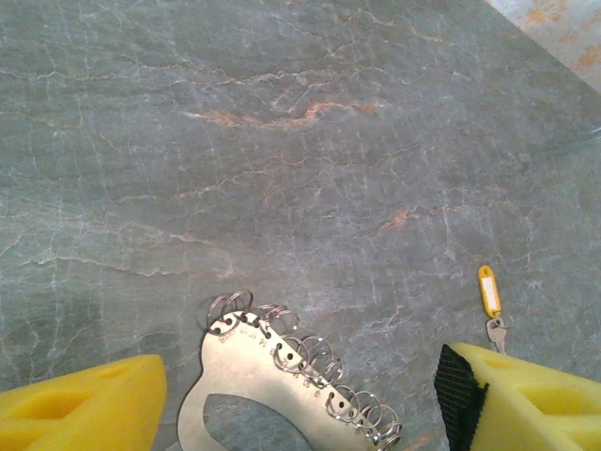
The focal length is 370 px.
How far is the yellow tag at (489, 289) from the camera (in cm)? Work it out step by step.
Physical size ≈ 4.7 cm
Edge pixels: (485, 266), (494, 316)
Apparent size = √((494 − 485)² + (316 − 266)²) = 51 px
Distance = focal length × physical size / apparent size = 370 × 4.7 / 51 = 34.1 cm
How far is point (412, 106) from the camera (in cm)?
35.2
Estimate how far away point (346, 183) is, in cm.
28.7
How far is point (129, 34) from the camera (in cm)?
22.3
